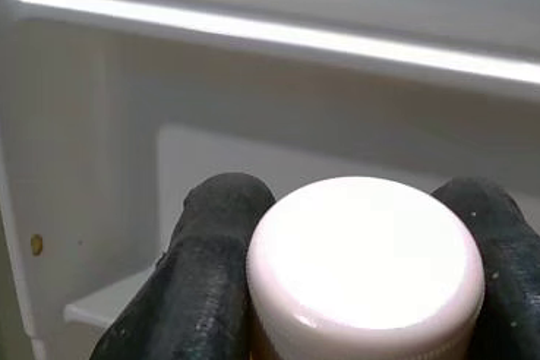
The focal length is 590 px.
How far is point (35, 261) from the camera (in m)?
0.367
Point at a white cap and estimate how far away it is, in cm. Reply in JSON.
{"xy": [366, 271], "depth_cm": 6.6}
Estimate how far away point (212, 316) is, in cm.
6.2
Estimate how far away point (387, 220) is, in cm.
7.2
